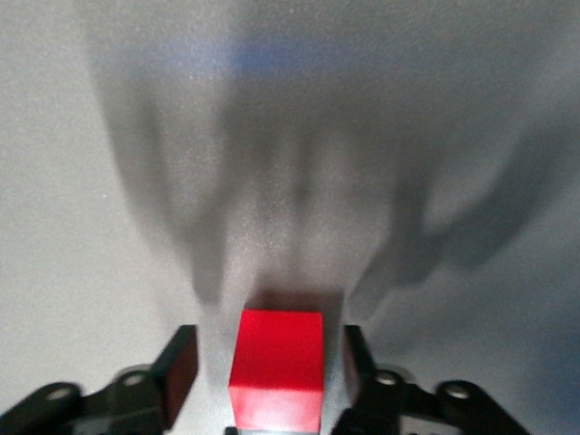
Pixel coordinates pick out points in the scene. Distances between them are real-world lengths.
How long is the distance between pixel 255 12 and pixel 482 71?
0.059m

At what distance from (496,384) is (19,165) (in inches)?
8.83

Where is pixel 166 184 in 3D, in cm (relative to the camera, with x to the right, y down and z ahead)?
(-4.0, -1.1, 11.9)

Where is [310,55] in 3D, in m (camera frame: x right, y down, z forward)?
(0.005, -0.041, 0.095)

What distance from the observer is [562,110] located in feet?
0.333

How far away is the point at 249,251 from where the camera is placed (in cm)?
13.6

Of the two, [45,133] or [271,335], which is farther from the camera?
[271,335]

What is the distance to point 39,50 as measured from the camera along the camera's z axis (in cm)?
9.5

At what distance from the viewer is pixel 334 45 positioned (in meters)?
0.093

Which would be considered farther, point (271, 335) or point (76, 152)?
point (271, 335)

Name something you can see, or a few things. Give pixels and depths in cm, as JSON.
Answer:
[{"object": "red cube", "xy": [278, 365], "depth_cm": 13.2}]

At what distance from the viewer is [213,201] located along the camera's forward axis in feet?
0.403

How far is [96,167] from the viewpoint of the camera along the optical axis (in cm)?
11.6

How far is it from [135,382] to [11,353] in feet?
0.381

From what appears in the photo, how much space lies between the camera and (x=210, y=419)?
217 mm

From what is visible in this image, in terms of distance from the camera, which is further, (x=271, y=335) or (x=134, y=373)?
(x=271, y=335)

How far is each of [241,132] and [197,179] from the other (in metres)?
0.022

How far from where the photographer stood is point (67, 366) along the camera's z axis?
18.6cm
